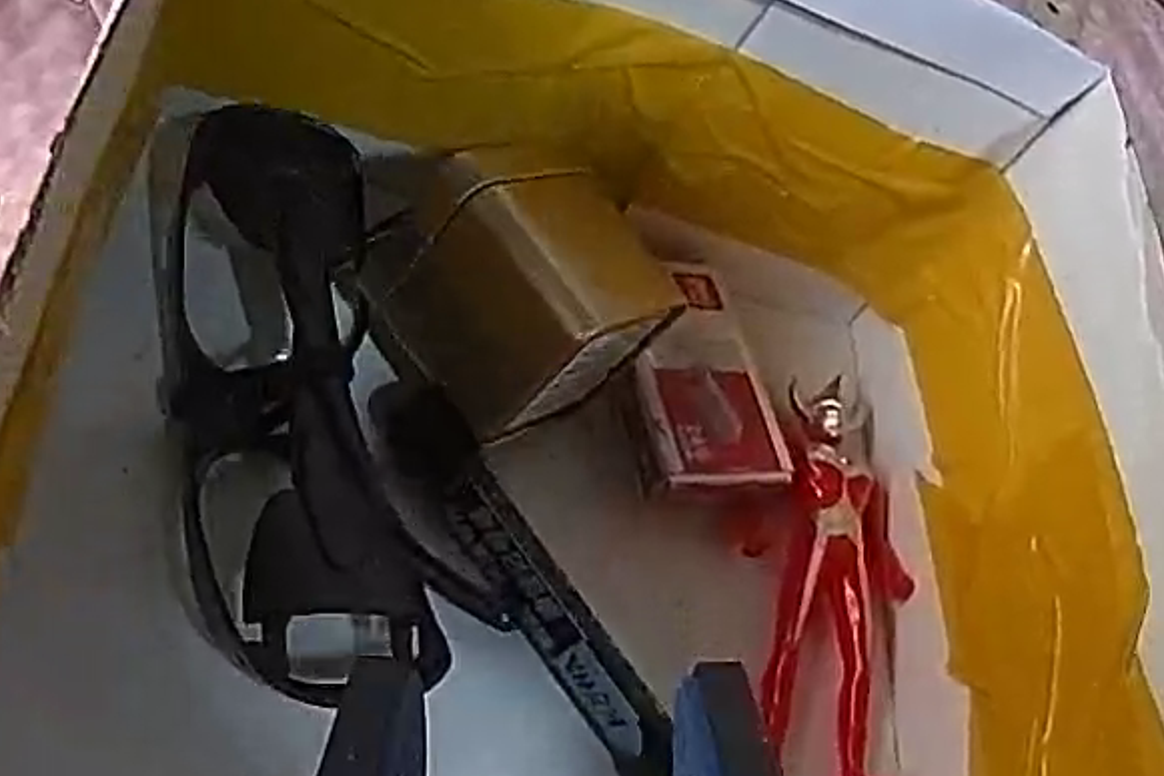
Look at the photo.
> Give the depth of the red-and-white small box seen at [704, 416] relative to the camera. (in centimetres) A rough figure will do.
It's roughly 30 cm from the lens.
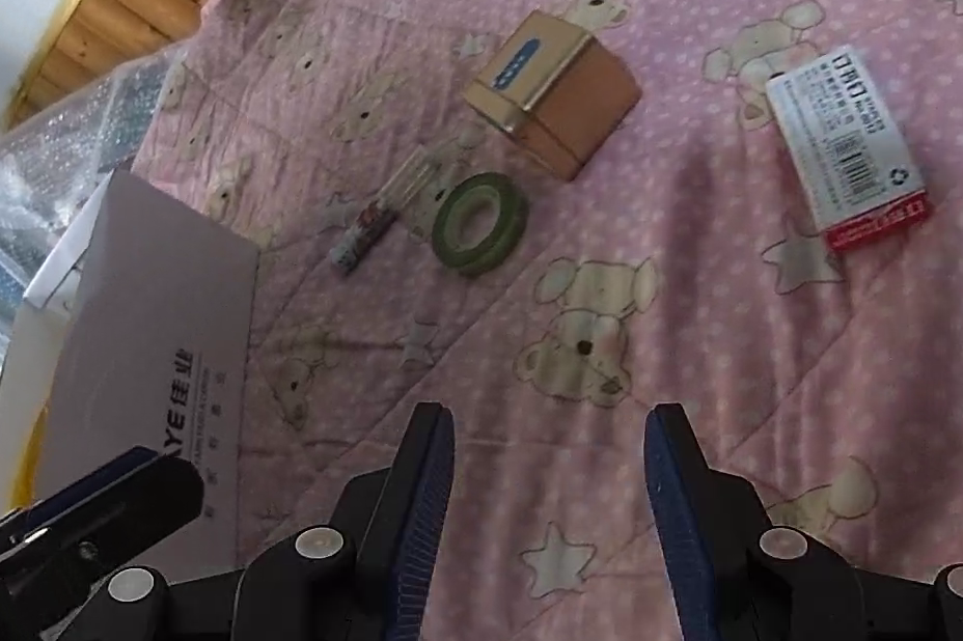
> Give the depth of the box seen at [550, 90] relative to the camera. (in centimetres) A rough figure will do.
It's roughly 24 cm from the lens.
